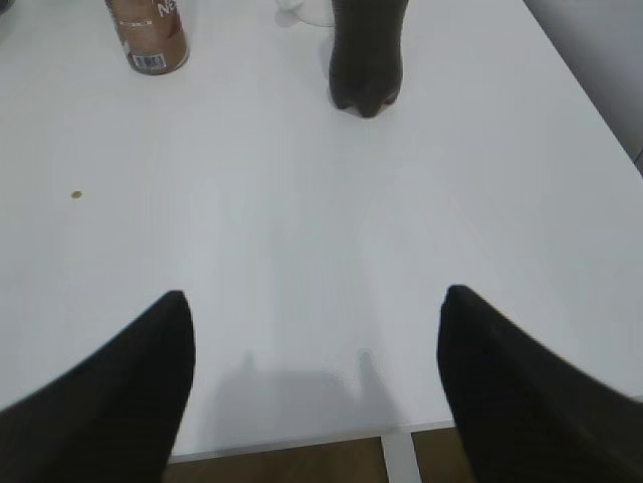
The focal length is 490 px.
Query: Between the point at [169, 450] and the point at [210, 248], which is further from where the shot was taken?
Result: the point at [210, 248]
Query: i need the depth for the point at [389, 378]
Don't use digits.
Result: twenty-seven centimetres
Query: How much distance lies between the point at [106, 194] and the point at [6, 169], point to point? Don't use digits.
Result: eight centimetres
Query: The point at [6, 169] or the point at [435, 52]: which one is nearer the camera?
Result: the point at [6, 169]
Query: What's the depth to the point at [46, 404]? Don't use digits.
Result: seven centimetres
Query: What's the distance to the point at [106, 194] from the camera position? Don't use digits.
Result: thirty-five centimetres
